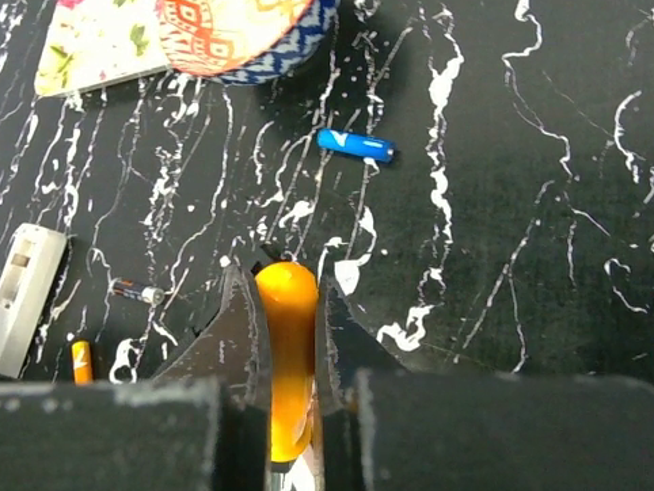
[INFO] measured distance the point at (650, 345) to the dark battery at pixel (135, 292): 26.8 centimetres.
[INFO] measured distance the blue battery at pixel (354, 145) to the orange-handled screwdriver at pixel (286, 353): 17.1 centimetres.
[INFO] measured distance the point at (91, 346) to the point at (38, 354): 5.6 centimetres.
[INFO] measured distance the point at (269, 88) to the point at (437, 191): 13.4 centimetres.
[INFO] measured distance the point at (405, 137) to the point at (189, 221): 14.5 centimetres.
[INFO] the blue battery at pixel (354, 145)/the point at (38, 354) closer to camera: The blue battery at pixel (354, 145).
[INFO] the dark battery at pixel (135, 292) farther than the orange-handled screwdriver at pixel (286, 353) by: 20.3 centimetres.
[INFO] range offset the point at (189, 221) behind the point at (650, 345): 12.9 centimetres.
